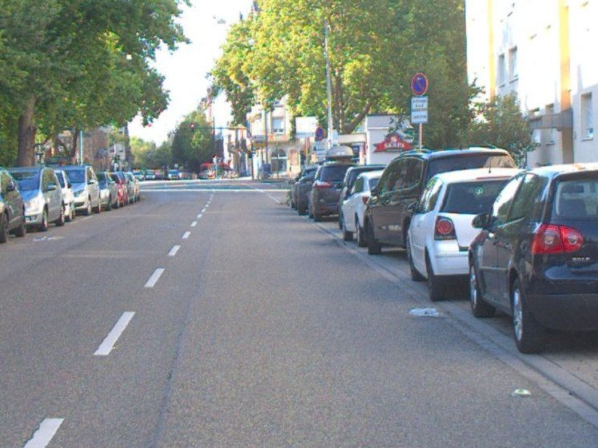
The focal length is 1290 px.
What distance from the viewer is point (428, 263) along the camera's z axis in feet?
51.6

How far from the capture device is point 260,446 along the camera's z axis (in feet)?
23.0

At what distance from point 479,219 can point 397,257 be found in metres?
8.70

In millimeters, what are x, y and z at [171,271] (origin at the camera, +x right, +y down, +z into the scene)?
(-1853, 651, 18718)

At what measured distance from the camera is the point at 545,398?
852cm

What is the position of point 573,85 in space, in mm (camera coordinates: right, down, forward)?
(9026, -4336, 42580)

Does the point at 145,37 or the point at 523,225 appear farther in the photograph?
the point at 145,37

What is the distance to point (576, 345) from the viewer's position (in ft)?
35.5

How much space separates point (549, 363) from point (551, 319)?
50 centimetres

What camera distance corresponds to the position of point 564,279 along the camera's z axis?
10276 millimetres

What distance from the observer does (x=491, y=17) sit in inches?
2479

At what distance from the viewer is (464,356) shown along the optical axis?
10.4 m

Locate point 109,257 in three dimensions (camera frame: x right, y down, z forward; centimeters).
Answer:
(-313, 52, 2133)

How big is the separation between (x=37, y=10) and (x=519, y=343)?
4000 centimetres

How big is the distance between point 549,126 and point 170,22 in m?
23.6

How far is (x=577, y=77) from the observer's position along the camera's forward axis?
41.9 metres

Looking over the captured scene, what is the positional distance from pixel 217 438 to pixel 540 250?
4.03 m

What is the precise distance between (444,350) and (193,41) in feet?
165

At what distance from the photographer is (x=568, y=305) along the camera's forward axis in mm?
10292

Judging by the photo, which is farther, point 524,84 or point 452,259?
point 524,84

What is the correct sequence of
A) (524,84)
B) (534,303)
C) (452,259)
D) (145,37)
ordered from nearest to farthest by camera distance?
(534,303), (452,259), (524,84), (145,37)

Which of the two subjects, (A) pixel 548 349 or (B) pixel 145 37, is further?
(B) pixel 145 37

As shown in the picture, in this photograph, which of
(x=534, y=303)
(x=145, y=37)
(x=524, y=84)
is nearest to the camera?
(x=534, y=303)
